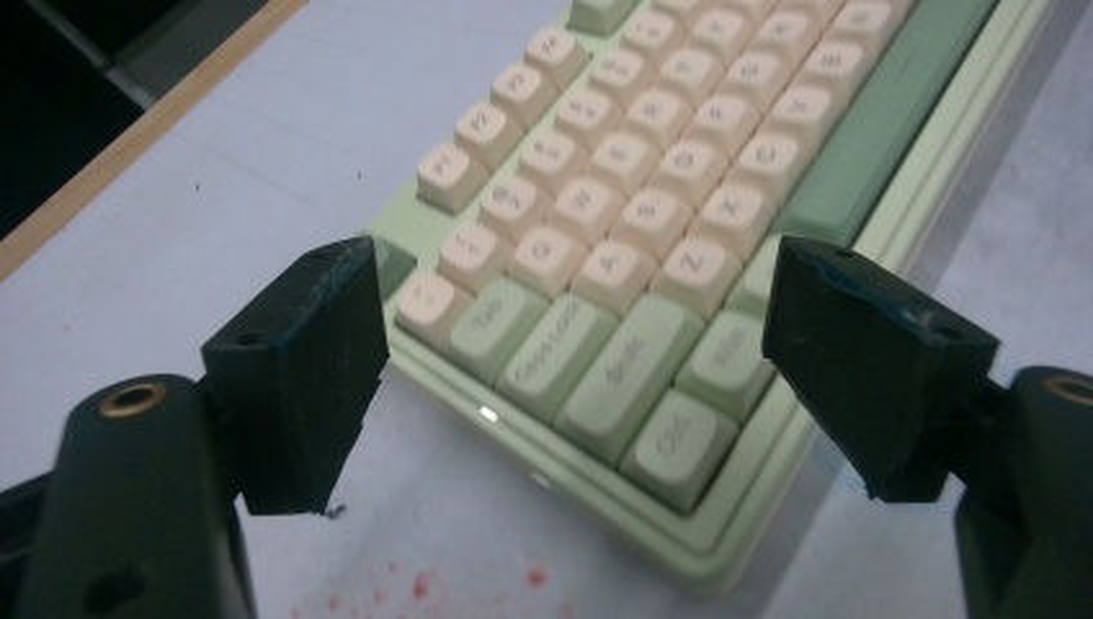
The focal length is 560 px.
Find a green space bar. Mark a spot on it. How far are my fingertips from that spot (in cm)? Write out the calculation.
Where the fingertips would meet: at (571, 286), depth ≈ 10.8 cm
Green space bar: at (849, 176), depth ≈ 13.8 cm
Ahead = object depth - fingertip depth = 13.8 - 10.8 = 3.0 cm
Right of the fingertips ≈ 7.0 cm
Down from the fingertips ≈ -2.9 cm
Straight-line distance = √(ahead² + right² + down²) = √(3.0² + 7.0² + (-2.9)²) = 8.1 cm
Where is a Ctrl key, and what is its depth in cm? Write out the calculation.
Pixel: (689, 434)
Edges: (653, 492), (705, 409)
Size in the image = √((705 - 653)² + (492 - 409)²) = 98 px
Physical size ≈ 2.1 cm
Distance from the camera = focal length × physical size / size in the image = 560 × 2.1 / 98 = 12.0 cm
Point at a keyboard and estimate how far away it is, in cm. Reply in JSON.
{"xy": [692, 127], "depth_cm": 16.0}
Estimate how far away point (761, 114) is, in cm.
16.0
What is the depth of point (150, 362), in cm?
22.9
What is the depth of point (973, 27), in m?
0.153
